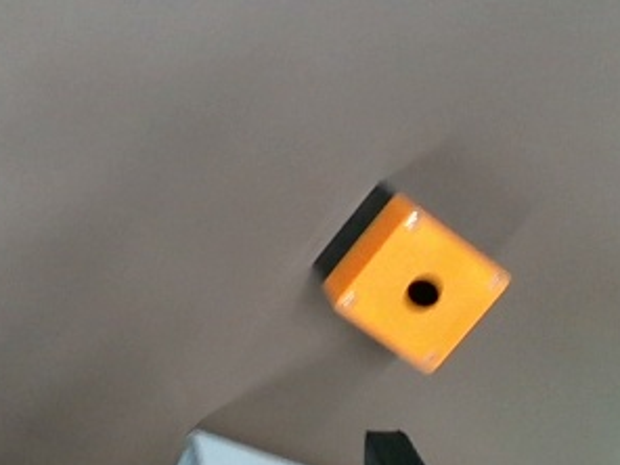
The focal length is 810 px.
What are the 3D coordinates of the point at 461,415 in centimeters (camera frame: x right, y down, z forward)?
(10.3, 12.7, 60.5)

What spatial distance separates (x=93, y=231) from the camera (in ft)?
1.650

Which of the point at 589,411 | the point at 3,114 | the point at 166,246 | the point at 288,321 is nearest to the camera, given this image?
the point at 3,114

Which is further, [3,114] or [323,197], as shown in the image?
[323,197]

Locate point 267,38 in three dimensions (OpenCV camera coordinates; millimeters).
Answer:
(-26, -118, 486)

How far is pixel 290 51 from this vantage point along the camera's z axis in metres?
0.492

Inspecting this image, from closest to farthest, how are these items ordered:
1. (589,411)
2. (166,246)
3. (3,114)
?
(3,114)
(166,246)
(589,411)

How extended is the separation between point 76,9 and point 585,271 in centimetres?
38.0

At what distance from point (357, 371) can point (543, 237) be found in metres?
0.153

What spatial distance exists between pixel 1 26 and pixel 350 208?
0.809 ft

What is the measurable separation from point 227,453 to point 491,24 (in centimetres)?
32.5

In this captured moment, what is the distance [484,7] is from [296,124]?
0.446ft

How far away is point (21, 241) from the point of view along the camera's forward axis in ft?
1.624

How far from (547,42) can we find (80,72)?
291 mm

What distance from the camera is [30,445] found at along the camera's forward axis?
54.1cm

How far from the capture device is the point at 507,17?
51.5cm

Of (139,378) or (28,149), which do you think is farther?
(139,378)

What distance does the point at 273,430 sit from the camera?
1.892ft

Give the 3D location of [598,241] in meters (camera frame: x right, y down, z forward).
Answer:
(0.190, 0.004, 0.582)

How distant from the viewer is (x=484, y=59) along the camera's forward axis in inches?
20.53

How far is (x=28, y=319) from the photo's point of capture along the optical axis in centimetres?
51.2

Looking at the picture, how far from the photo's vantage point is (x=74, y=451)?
1.804 feet
